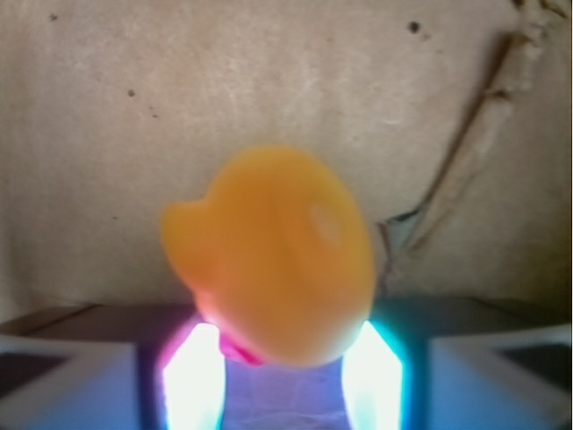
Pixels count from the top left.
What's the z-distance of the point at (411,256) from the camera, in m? 0.060
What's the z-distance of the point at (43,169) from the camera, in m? 0.057
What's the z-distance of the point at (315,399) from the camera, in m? 0.067
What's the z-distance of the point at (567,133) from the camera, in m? 0.055
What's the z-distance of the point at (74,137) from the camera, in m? 0.056
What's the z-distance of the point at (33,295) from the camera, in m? 0.061
